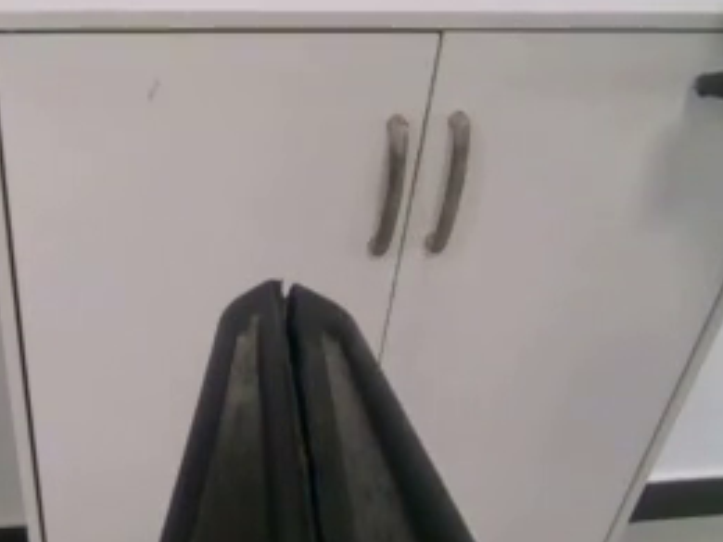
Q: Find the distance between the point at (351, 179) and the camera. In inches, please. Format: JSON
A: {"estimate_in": 24}
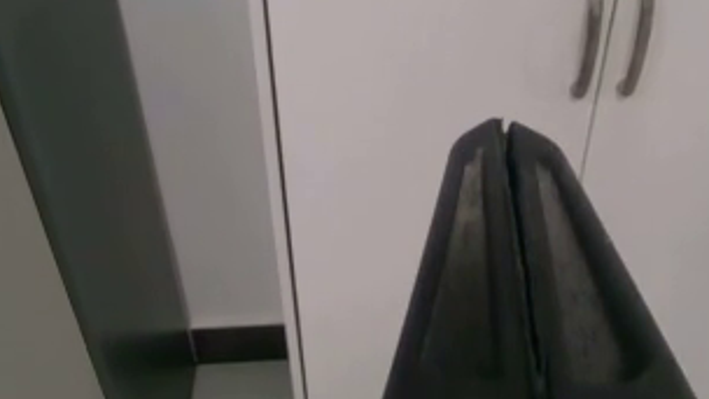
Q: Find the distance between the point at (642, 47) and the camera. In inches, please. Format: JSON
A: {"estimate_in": 24}
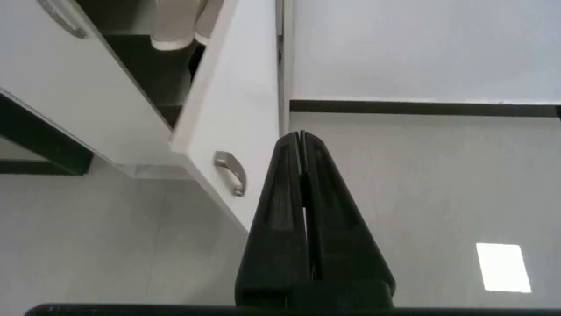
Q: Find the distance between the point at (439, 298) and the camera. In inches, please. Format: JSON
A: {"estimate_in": 36}
